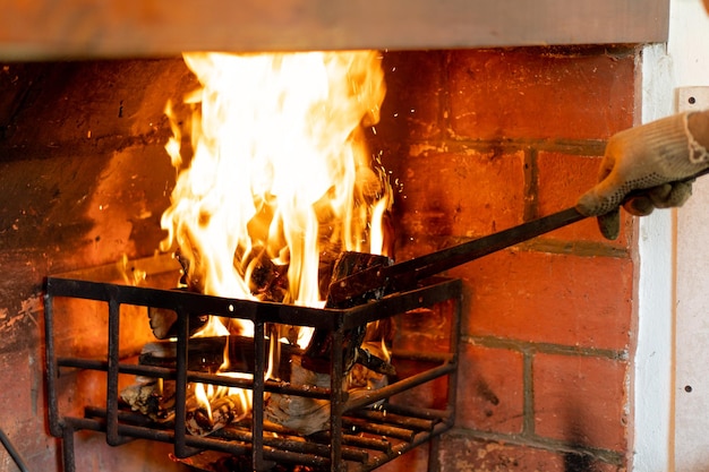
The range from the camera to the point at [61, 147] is 6.2 ft.
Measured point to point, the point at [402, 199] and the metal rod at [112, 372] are 1.3 ft apart.
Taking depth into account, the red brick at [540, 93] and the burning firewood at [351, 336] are 1.2 ft apart.
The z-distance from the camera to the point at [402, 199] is 6.6 ft.
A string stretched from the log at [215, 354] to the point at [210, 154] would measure 0.9 ft.
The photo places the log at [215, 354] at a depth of 6.3 ft.
